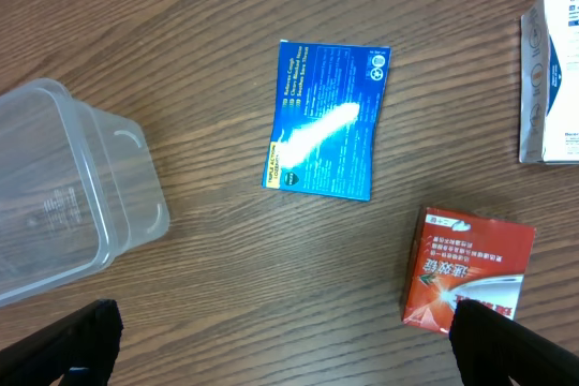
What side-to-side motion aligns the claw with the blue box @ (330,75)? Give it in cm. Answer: Right 3.5 centimetres
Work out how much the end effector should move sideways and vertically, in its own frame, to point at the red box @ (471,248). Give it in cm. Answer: Right 12.9 centimetres, down 6.2 centimetres
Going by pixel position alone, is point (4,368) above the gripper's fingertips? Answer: No
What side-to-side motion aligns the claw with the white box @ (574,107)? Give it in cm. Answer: Right 18.2 centimetres
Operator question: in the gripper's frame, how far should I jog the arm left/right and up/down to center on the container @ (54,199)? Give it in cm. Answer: Left 22.8 centimetres, down 7.9 centimetres
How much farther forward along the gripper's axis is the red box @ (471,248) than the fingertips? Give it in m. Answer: 0.128 metres
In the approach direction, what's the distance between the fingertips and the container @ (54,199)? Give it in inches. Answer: 9.3 inches
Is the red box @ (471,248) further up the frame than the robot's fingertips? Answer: Yes
